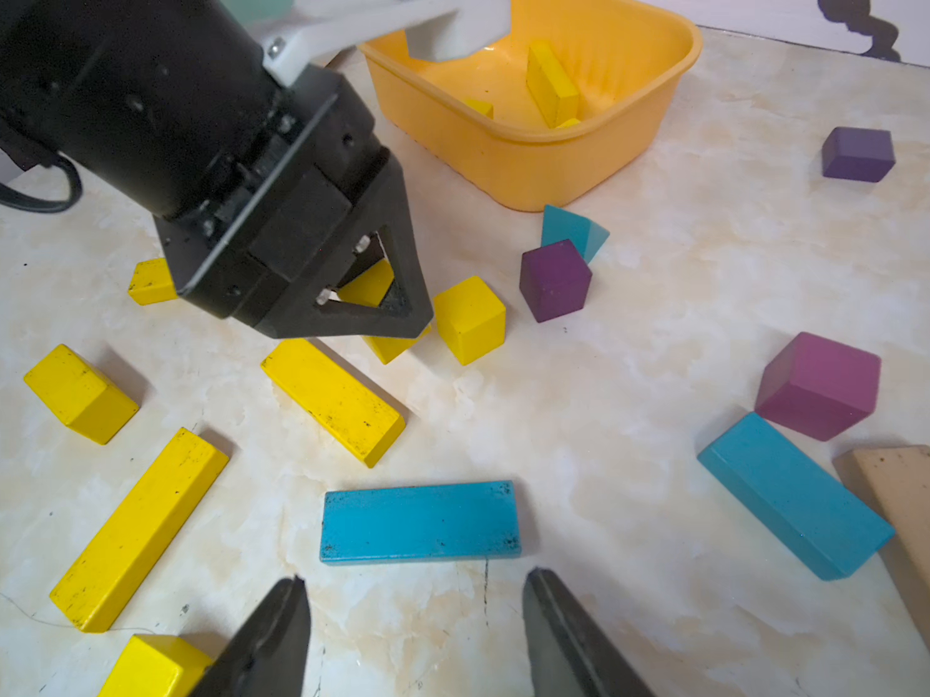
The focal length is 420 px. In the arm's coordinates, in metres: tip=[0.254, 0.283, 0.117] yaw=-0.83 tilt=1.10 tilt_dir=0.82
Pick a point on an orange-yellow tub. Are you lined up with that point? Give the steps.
Orange-yellow tub: at (531, 155)
Where the gripper would land if lowered vertically: (453, 641)
Gap right in the picture ≈ 0.062 m
Gap up in the picture ≈ 0.229 m
Picture right, in the arm's axes = (cos(yaw), sin(yaw)) = (cos(-0.83), sin(-0.83)) = (0.675, -0.738)
Picture up, in the arm's axes = (-sin(yaw), cos(yaw)) = (0.738, 0.675)
Move = gap right × picture right + gap up × picture up = 0.062 × (0.675, -0.738) + 0.229 × (0.738, 0.675) = (0.211, 0.109) m
New position = tip + move = (0.254, 0.283) + (0.211, 0.109) = (0.465, 0.392) m
Distance to move = √(0.211² + 0.109²) = 0.237 m
Lined up (within 0.02 m)? 0.237 ≥ 0.02, so no
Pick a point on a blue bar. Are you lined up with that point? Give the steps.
Blue bar: at (417, 520)
Where the gripper would land if lowered vertically: (453, 641)
Gap right in the picture ≈ -0.013 m
Gap up in the picture ≈ 0.043 m
Picture right, in the arm's axes = (cos(yaw), sin(yaw)) = (cos(-0.83), sin(-0.83)) = (0.675, -0.738)
Picture up, in the arm's axes = (-sin(yaw), cos(yaw)) = (0.738, 0.675)
Move = gap right × picture right + gap up × picture up = -0.013 × (0.675, -0.738) + 0.043 × (0.738, 0.675) = (0.023, 0.039) m
New position = tip + move = (0.254, 0.283) + (0.023, 0.039) = (0.277, 0.322) m
Distance to move = √(0.023² + 0.039²) = 0.045 m
Lined up (within 0.02 m)? 0.045 ≥ 0.02, so no
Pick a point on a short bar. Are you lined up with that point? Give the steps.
Short bar: at (334, 399)
Where the gripper would land if lowered vertically: (453, 641)
Gap right in the picture ≈ -0.059 m
Gap up in the picture ≈ 0.104 m
Picture right, in the arm's axes = (cos(yaw), sin(yaw)) = (cos(-0.83), sin(-0.83)) = (0.675, -0.738)
Picture up, in the arm's axes = (-sin(yaw), cos(yaw)) = (0.738, 0.675)
Move = gap right × picture right + gap up × picture up = -0.059 × (0.675, -0.738) + 0.104 × (0.738, 0.675) = (0.037, 0.114) m
New position = tip + move = (0.254, 0.283) + (0.037, 0.114) = (0.291, 0.397) m
Distance to move = √(0.037² + 0.114²) = 0.120 m
Lined up (within 0.02 m)? 0.120 ≥ 0.02, so no
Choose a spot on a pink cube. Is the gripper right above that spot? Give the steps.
Pink cube: at (817, 382)
Where the gripper would land if lowered vertically: (453, 641)
Gap right in the picture ≈ 0.165 m
Gap up in the picture ≈ 0.087 m
Picture right, in the arm's axes = (cos(yaw), sin(yaw)) = (cos(-0.83), sin(-0.83)) = (0.675, -0.738)
Picture up, in the arm's axes = (-sin(yaw), cos(yaw)) = (0.738, 0.675)
Move = gap right × picture right + gap up × picture up = 0.165 × (0.675, -0.738) + 0.087 × (0.738, 0.675) = (0.176, -0.063) m
New position = tip + move = (0.254, 0.283) + (0.176, -0.063) = (0.430, 0.220) m
Distance to move = √(0.176² + (-0.063)²) = 0.187 m
Lined up (within 0.02 m)? 0.187 ≥ 0.02, so no
